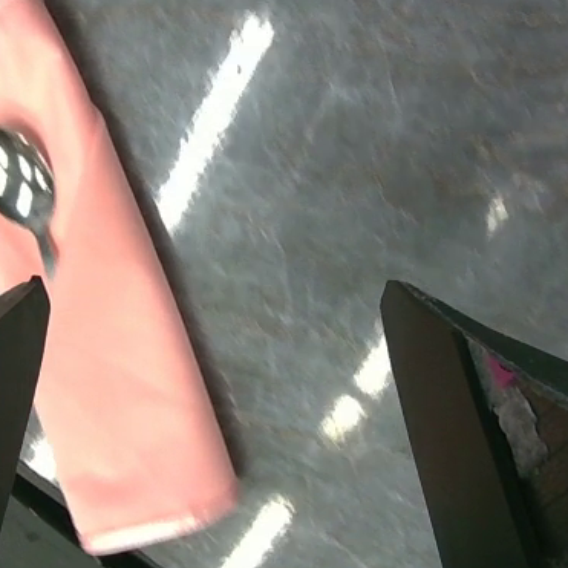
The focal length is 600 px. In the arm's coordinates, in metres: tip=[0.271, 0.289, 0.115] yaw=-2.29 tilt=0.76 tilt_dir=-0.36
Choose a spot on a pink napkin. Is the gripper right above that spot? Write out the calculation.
Pink napkin: pixel (121, 398)
Going straight down, the gripper lands at: (296, 223)
Error right in the picture ≈ -0.072 m
Error up in the picture ≈ -0.077 m
Picture right, in the arm's axes = (cos(yaw), sin(yaw)) = (cos(-2.29), sin(-2.29)) = (-0.659, -0.752)
Picture up, in the arm's axes = (-sin(yaw), cos(yaw)) = (0.752, -0.659)
Move = error right × picture right + error up × picture up = -0.072 × (-0.659, -0.752) + (-0.077) × (0.752, -0.659) = (-0.010, 0.105) m
Goal = tip + move = (0.271, 0.289) + (-0.010, 0.105) = (0.261, 0.394) m
Distance to move = √((-0.010)² + 0.105²) = 0.105 m
Lined up (within 0.02 m)? 0.105 ≥ 0.02, so no
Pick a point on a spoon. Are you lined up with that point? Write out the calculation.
Spoon: pixel (8, 169)
Going straight down, the gripper lands at: (296, 223)
Error right in the picture ≈ -0.119 m
Error up in the picture ≈ 0.022 m
Picture right, in the arm's axes = (cos(yaw), sin(yaw)) = (cos(-2.29), sin(-2.29)) = (-0.659, -0.752)
Picture up, in the arm's axes = (-sin(yaw), cos(yaw)) = (0.752, -0.659)
Move = error right × picture right + error up × picture up = -0.119 × (-0.659, -0.752) + 0.022 × (0.752, -0.659) = (0.095, 0.075) m
Goal = tip + move = (0.271, 0.289) + (0.095, 0.075) = (0.366, 0.364) m
Distance to move = √(0.095² + 0.075²) = 0.121 m
Lined up (within 0.02 m)? 0.121 ≥ 0.02, so no
